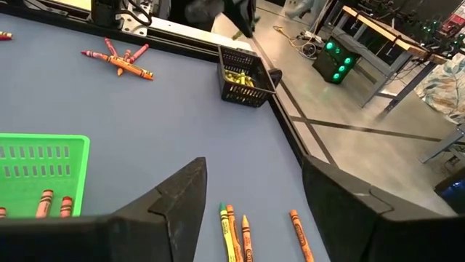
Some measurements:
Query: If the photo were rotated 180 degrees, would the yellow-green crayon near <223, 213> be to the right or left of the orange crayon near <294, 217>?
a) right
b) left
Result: a) right
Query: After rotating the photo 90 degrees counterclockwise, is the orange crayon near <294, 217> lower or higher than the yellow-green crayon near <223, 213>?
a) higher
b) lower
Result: a) higher
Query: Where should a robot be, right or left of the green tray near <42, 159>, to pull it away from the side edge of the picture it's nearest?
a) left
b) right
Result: b) right
